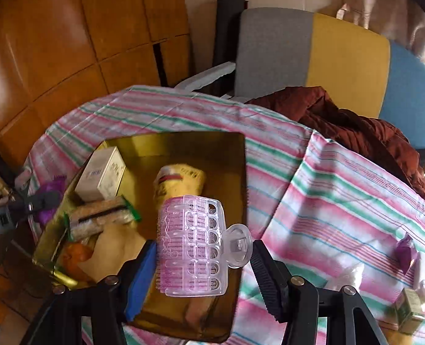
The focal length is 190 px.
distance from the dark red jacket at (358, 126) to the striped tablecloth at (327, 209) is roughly 33.4 cm
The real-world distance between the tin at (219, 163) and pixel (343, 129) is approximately 35.6 cm.
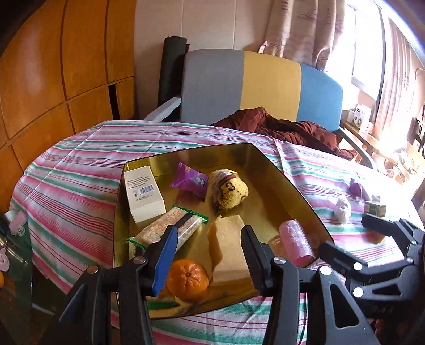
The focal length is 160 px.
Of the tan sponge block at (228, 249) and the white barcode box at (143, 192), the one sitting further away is the white barcode box.
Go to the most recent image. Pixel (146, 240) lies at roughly 18.0 cm from the camera.
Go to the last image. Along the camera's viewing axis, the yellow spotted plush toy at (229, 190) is 25.3 cm out.
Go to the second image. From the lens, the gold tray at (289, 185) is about 25.6 cm away.
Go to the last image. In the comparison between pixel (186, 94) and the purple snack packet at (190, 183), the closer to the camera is the purple snack packet at (190, 183).
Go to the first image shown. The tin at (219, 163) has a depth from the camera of 31.7 cm.
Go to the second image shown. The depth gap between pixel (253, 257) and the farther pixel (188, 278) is 6.2 cm.
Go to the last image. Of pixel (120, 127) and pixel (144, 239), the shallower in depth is pixel (144, 239).
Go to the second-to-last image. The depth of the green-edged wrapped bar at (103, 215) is 22.5 cm.
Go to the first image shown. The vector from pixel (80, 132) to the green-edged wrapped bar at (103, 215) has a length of 42.7 cm.
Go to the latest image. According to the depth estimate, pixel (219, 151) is 34.4 cm from the camera.
